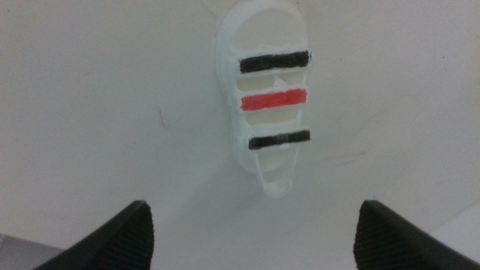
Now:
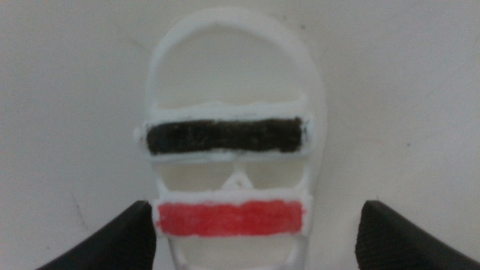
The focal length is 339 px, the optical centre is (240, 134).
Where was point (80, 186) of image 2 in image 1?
[164, 99]
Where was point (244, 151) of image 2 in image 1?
[285, 68]
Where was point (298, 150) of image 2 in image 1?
[307, 65]
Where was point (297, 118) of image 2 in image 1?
[306, 51]
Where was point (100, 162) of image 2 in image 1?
[180, 83]
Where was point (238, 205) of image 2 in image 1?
[284, 91]
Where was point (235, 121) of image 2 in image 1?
[281, 54]
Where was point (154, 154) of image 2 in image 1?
[243, 73]
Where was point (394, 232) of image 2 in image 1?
on the gripper
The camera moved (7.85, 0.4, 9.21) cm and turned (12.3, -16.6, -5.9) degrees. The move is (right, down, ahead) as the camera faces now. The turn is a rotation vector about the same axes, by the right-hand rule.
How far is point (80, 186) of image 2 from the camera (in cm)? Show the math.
Same point in image 1: (164, 99)
Lens distortion: small
With the camera's turn undone = (164, 99) rotated by (-12.3, 16.6, 5.9) degrees = (264, 170)
Disparity in x = 264 − 80 = 184 px
Pixels from centre = 264 − 240 = 24 px
Depth = (focal length × move right − pixels from centre × move ahead) ÷ disparity = (339 × 7.85 − 24 × 9.21) ÷ 184 = (2661.15 − 221.04) ÷ 184 = 2440.11 ÷ 184 = 13.3 cm
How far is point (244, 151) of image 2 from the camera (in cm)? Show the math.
Same point in image 1: (285, 68)
Lens distortion: small
With the camera's turn undone = (285, 68) rotated by (-12.3, 16.6, 5.9) degrees = (394, 150)
Disparity in x = 394 − 244 = 150 px
Pixels from centre = 394 − 240 = 154 px
Depth = (focal length × move right − pixels from centre × move ahead) ÷ disparity = (339 × 7.85 − 154 × 9.21) ÷ 150 = (2661.15 − 1418.34) ÷ 150 = 1242.81 ÷ 150 = 8.3 cm
